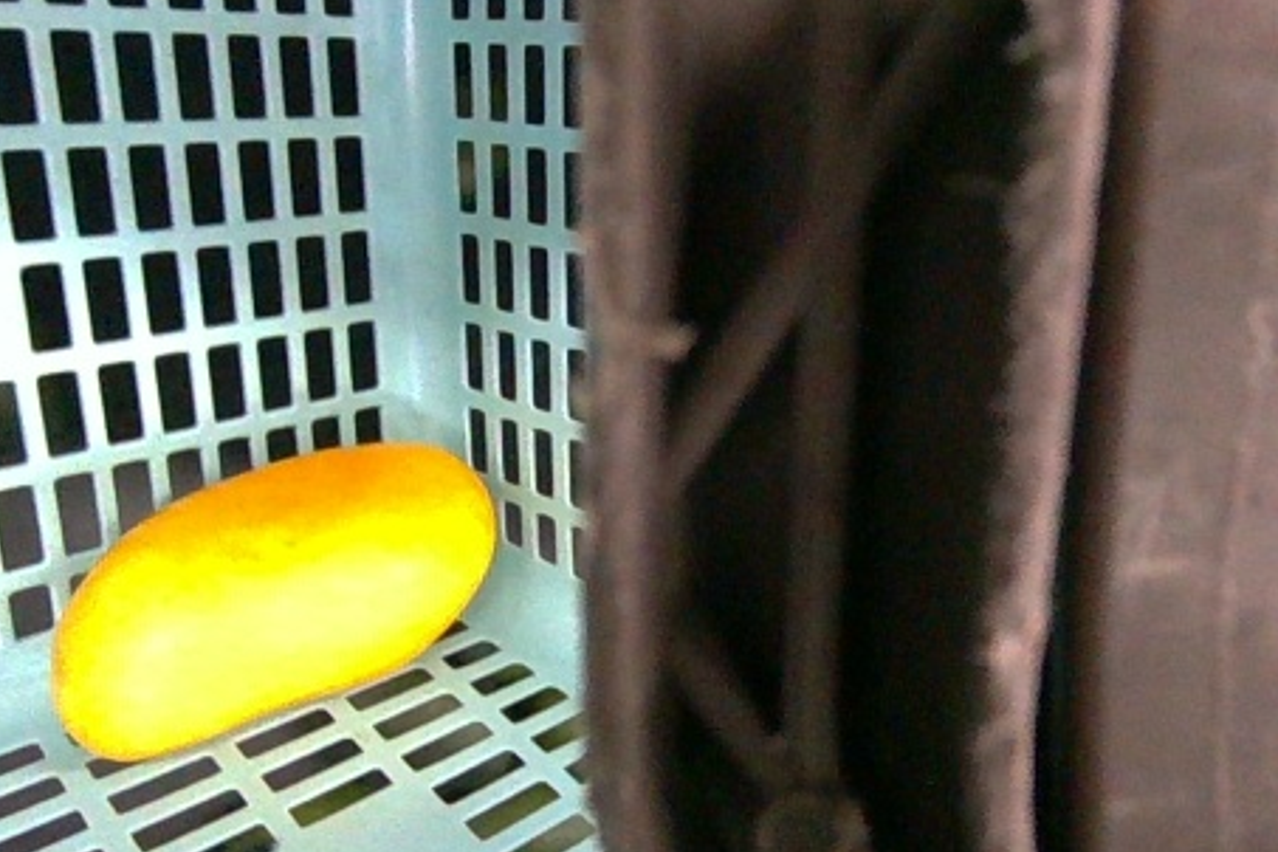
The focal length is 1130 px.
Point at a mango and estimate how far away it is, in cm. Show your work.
Pixel: (280, 596)
Edge pixels: (229, 477), (308, 700)
Apparent span = √((308 − 229)² + (700 − 477)²) = 237 px
Real span ≈ 6.3 cm
Distance = focal length × real span ÷ apparent span = 1130 × 6.3 ÷ 237 = 30.0 cm
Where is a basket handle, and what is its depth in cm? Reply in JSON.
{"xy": [520, 40], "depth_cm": 29.2}
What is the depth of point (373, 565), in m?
0.30
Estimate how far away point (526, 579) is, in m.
0.34
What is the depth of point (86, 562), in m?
0.30
